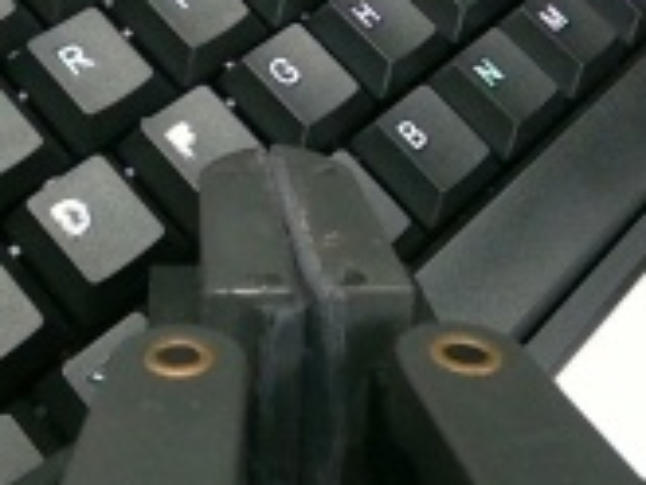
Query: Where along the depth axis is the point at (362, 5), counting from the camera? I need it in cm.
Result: 13.1
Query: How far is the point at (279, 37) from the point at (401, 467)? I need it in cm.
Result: 7.2
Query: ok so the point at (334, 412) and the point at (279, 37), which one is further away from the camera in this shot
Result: point at (279, 37)
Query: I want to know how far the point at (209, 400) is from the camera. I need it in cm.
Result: 6.3
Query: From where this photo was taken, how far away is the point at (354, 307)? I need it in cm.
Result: 7.4
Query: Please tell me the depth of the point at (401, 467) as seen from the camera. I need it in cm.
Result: 7.1
